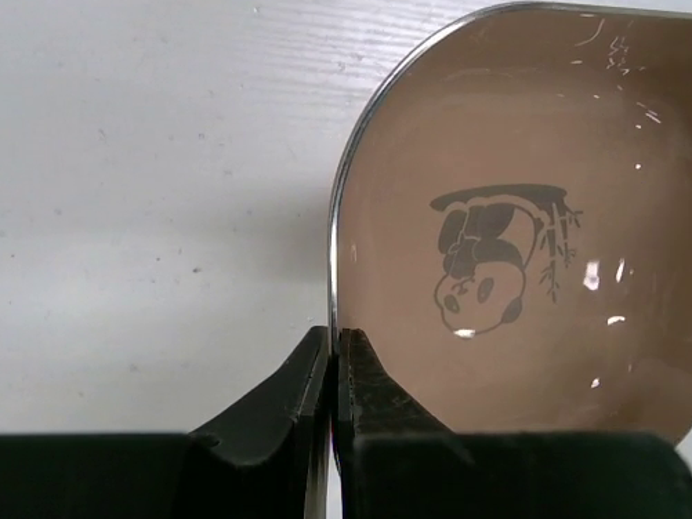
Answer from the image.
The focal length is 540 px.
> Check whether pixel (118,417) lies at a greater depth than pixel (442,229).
Yep.
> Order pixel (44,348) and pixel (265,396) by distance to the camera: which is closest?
Pixel (265,396).
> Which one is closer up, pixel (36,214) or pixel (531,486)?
Pixel (531,486).
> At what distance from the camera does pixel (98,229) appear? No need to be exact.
25 centimetres.
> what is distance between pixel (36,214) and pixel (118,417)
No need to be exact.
10 centimetres.
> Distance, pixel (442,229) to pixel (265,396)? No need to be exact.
8 centimetres.
